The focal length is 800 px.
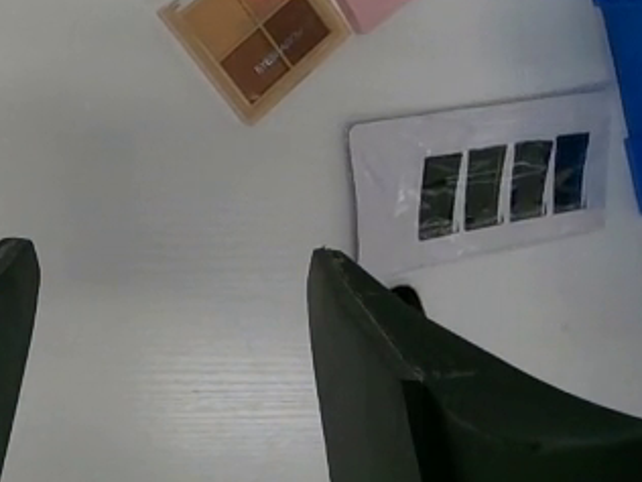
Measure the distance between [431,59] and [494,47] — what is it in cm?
3.9

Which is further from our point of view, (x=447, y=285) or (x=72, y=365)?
(x=447, y=285)

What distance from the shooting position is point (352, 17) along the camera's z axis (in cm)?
38.1

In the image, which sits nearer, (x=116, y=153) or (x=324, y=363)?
(x=324, y=363)

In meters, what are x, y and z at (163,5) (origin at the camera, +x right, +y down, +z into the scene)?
(-0.069, -0.104, 0.341)

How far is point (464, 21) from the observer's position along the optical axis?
416mm

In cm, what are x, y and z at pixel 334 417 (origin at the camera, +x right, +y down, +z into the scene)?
(0.2, 2.6, 12.4)

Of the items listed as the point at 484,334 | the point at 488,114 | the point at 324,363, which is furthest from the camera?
the point at 484,334

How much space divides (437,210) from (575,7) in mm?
136

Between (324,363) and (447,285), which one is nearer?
(324,363)

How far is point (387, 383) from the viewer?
0.293 feet

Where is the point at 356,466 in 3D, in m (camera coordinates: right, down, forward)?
(0.004, 0.029, 0.108)

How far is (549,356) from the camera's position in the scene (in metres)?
0.496

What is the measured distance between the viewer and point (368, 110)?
0.402 m

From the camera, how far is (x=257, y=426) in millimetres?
413

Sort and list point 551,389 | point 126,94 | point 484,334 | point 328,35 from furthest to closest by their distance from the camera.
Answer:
point 484,334 > point 328,35 > point 126,94 > point 551,389

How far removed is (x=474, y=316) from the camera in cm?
46.2

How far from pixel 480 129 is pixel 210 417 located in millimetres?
205

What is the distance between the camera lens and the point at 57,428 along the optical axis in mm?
364

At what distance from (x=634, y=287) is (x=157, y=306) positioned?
29.9cm

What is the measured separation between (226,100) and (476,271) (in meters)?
0.176

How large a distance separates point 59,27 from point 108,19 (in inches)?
0.85

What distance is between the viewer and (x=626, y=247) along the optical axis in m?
0.505
